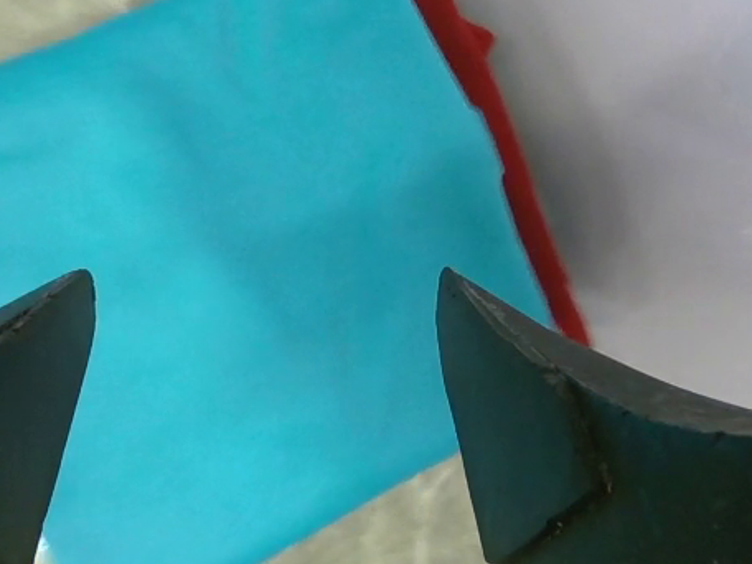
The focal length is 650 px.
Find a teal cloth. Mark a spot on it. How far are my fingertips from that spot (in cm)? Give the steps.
Where the fingertips would meet: at (262, 288), depth ≈ 14.9 cm
Teal cloth: at (259, 152), depth ≈ 24.4 cm
Forward = object depth - fingertip depth = 24.4 - 14.9 = 9.5 cm
Right of the fingertips ≈ -0.4 cm
Down from the fingertips ≈ -3.9 cm
Distance = √(forward² + right² + down²) = √(9.5² + (-0.4)² + (-3.9)²) = 10.3 cm
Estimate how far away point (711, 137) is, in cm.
25.1
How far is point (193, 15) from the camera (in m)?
0.257
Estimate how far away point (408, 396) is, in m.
0.244
